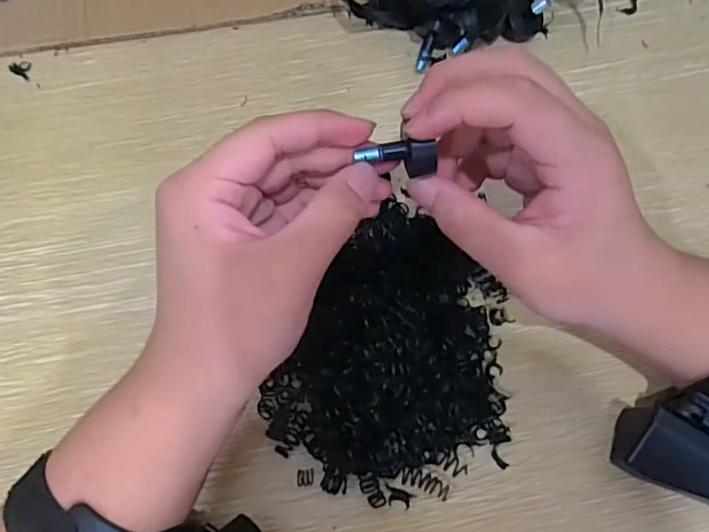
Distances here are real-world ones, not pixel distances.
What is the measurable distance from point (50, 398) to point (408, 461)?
0.188 metres

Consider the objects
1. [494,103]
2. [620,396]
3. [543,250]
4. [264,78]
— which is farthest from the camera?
[264,78]

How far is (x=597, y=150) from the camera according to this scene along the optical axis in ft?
0.719

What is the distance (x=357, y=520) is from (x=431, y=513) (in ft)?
0.116

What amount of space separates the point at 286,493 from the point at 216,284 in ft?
0.414

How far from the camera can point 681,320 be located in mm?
246

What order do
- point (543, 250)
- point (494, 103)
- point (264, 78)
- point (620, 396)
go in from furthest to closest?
1. point (264, 78)
2. point (620, 396)
3. point (543, 250)
4. point (494, 103)

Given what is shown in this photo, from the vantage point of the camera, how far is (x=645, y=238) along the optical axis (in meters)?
0.254

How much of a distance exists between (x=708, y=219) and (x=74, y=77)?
395 millimetres

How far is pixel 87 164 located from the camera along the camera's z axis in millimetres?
348

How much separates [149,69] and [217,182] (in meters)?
0.198

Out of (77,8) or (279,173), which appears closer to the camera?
(279,173)

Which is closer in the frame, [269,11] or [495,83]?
[495,83]

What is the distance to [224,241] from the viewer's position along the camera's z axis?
0.701ft

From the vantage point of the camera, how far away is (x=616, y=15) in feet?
1.237

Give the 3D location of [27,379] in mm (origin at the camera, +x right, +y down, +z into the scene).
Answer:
(-172, 60, 305)

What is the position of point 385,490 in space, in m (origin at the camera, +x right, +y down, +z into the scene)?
(0.015, 0.109, 0.279)

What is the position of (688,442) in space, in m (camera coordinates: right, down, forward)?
(0.147, 0.078, 0.254)

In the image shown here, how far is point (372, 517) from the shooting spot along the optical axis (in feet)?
0.910

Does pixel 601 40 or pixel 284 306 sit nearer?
pixel 284 306

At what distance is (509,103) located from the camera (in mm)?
208

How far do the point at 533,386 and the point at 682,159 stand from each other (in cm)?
16.7

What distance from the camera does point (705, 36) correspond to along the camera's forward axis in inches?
14.52
